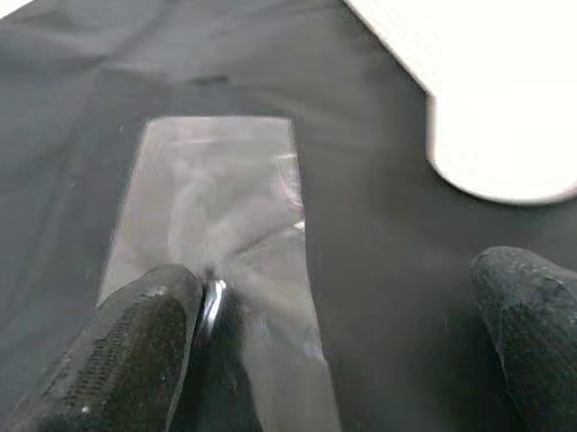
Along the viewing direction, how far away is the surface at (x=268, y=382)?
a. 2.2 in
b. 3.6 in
b. 3.6 in
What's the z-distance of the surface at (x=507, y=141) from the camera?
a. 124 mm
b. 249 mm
a. 124 mm
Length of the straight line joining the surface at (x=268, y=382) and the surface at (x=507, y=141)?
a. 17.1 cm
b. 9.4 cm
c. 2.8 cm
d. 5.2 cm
b. 9.4 cm
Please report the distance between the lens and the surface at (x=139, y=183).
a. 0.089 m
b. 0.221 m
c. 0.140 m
c. 0.140 m
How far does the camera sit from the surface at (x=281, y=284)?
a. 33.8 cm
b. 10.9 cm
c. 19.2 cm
b. 10.9 cm
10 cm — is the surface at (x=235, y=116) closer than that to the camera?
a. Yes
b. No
b. No
